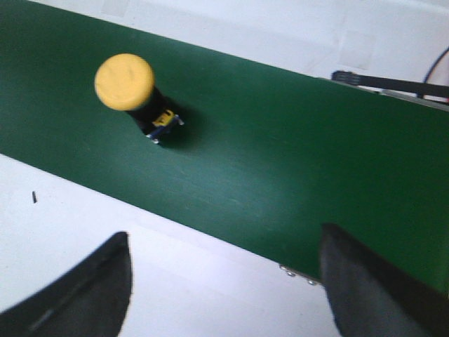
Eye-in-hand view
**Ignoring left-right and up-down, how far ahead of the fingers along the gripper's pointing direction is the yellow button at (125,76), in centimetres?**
It's 11.6 cm.

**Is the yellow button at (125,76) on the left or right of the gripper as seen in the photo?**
From what I can see, left.

